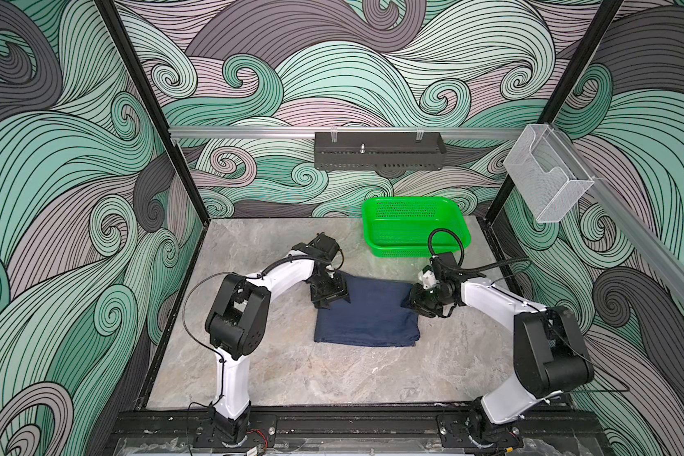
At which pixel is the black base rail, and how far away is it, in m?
(355, 428), 0.762 m
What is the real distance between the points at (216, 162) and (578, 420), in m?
1.34
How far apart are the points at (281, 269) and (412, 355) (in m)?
0.51
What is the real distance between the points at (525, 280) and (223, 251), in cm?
111.5
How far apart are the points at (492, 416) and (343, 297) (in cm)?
42.8
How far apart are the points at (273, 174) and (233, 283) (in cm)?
68.3
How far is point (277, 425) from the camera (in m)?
0.76
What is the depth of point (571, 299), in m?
0.87
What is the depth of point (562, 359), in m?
0.47
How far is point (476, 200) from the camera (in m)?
1.24
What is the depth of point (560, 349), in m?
0.49
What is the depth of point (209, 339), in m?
0.91
